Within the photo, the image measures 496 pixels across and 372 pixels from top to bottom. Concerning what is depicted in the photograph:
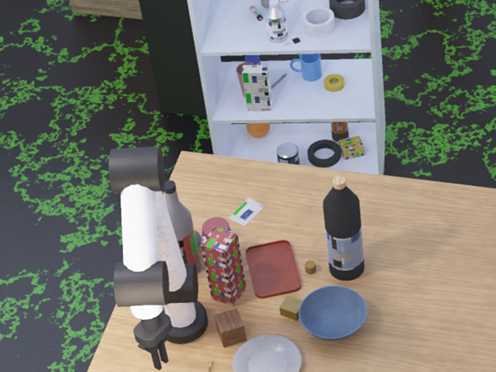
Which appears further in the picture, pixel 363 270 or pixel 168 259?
pixel 363 270

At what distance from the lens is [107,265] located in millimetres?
4906

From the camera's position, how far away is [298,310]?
140.28 inches

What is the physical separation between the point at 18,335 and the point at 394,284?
1.57 m

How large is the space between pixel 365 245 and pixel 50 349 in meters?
1.38

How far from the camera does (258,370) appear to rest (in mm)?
3478

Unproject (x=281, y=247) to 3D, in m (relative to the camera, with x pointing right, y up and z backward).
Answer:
(0.085, -0.156, -3.743)

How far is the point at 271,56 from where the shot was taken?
18.237 feet

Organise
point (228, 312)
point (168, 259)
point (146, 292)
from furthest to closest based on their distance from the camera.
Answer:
point (228, 312)
point (168, 259)
point (146, 292)

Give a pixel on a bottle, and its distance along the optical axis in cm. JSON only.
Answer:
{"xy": [343, 232], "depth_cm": 352.0}

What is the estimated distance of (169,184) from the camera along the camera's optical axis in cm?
352.1

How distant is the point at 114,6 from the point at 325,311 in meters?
2.52

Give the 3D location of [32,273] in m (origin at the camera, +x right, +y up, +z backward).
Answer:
(-0.717, -0.290, -4.917)

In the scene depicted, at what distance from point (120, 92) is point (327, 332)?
7.195 ft

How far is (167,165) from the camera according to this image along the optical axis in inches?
205.00

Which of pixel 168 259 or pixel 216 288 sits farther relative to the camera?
pixel 216 288

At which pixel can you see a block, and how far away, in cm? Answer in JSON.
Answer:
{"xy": [230, 328], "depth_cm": 350.7}

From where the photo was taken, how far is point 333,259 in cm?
360.6

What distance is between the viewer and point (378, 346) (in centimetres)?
349.5
